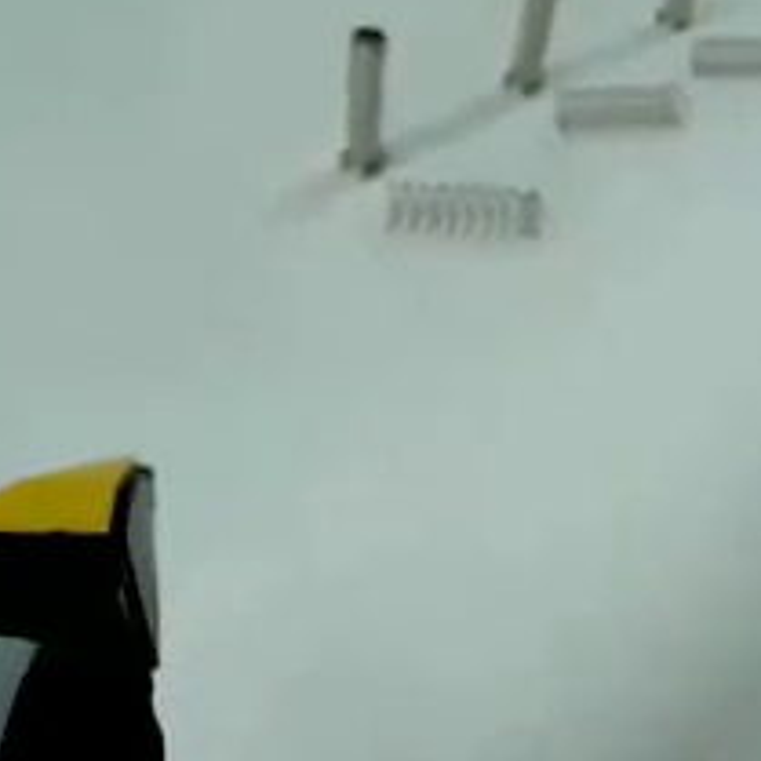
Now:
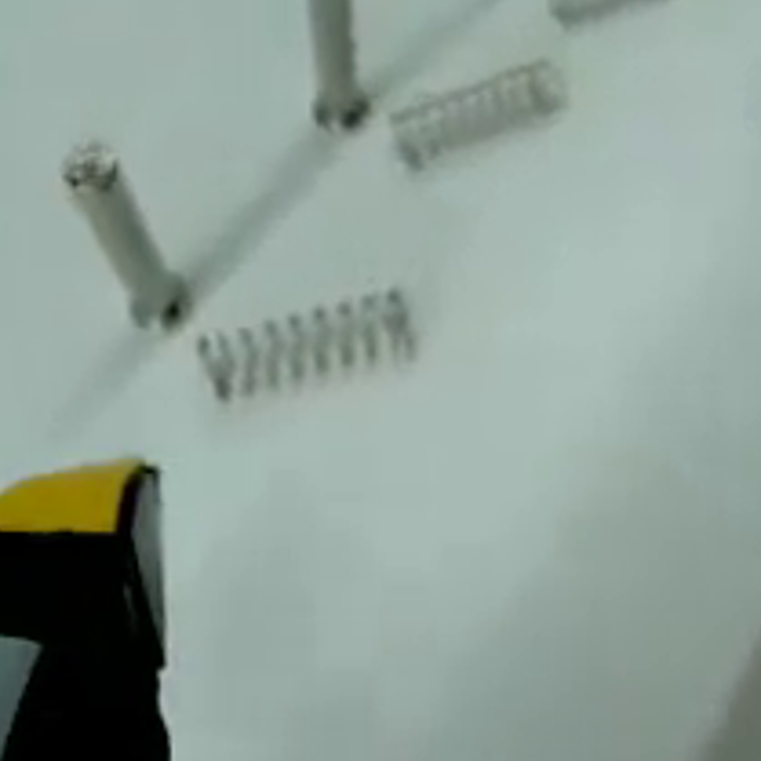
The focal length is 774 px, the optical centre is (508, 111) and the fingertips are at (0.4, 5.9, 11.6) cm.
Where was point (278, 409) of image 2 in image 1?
[430, 249]
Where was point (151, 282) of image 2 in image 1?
[365, 140]
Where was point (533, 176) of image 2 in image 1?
[649, 167]
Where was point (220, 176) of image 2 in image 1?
[429, 94]
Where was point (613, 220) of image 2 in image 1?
[695, 207]
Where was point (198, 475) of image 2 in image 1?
[359, 279]
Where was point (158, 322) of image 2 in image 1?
[358, 171]
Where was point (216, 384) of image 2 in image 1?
[390, 217]
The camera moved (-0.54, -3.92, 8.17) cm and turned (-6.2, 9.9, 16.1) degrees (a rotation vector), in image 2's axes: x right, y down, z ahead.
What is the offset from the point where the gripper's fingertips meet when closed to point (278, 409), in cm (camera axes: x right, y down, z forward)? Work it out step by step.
Same point in image 1: (430, 249)
Lens distortion: too large to triangulate
Depth ~ 16.5 cm
Right of the camera ~ -5.3 cm
Down from the camera ~ 6.9 cm
Offset = (right, down, depth) - fingertips = (-5.3, 6.9, 16.5) - (0.4, 5.9, 11.6) = (-5.7, 1.0, 4.9) cm
Would the fingertips close on that exact spot? no
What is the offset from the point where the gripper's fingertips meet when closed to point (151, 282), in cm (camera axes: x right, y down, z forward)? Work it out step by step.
Same point in image 1: (365, 140)
Lens distortion: too large to triangulate
Depth ~ 16.2 cm
Right of the camera ~ -8.2 cm
Down from the camera ~ 3.9 cm
Offset = (right, down, depth) - fingertips = (-8.2, 3.9, 16.2) - (0.4, 5.9, 11.6) = (-8.6, -2.0, 4.6) cm
Would the fingertips close on that exact spot? no
